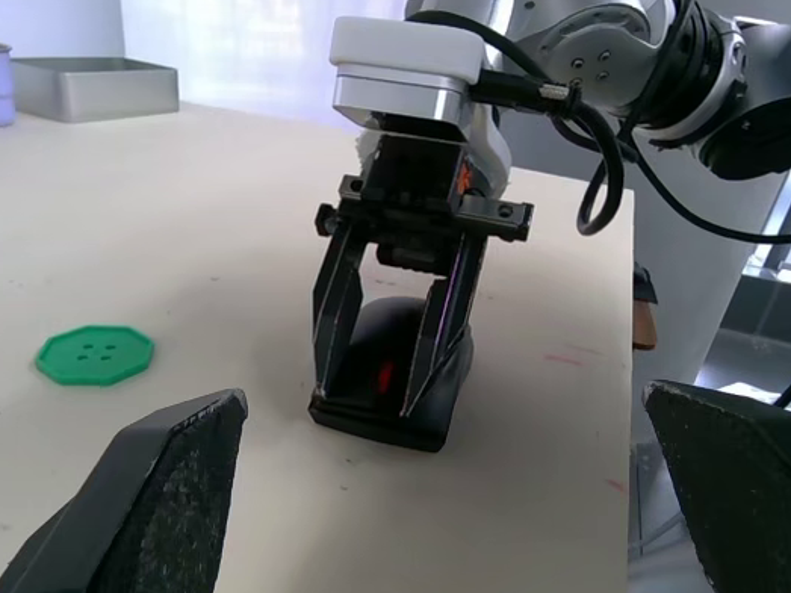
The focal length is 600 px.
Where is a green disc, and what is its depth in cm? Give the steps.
Pixel: (89, 354)
Edges: (37, 355), (151, 355)
Span in the image = 151 − 37 = 114 px
Actual span ≈ 5.0 cm
Depth = focal length × actual span / span in the image = 600 × 5.0 / 114 = 26.3 cm
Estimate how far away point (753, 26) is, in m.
0.325
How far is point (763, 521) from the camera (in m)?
0.072
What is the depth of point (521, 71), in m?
0.239
